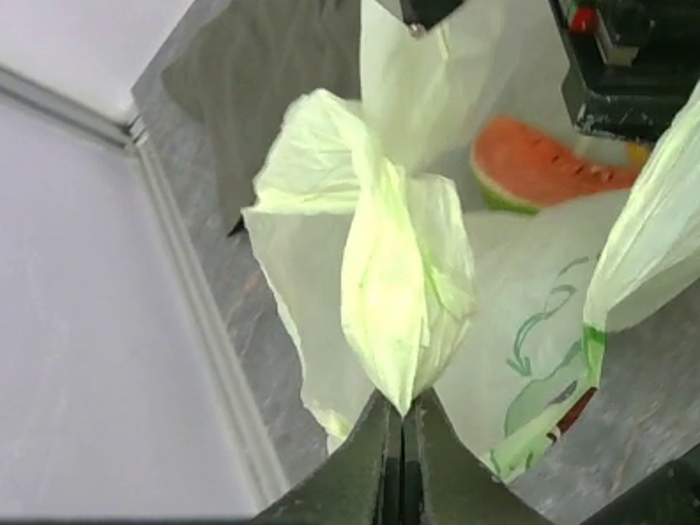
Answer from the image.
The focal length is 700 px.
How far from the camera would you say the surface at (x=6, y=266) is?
Around 61.0 cm
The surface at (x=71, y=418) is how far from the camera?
Around 53.6 cm
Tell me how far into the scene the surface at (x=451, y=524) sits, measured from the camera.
Around 7.5 cm
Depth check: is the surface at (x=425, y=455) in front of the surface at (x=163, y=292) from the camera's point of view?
Yes
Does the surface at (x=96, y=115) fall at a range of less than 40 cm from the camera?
No
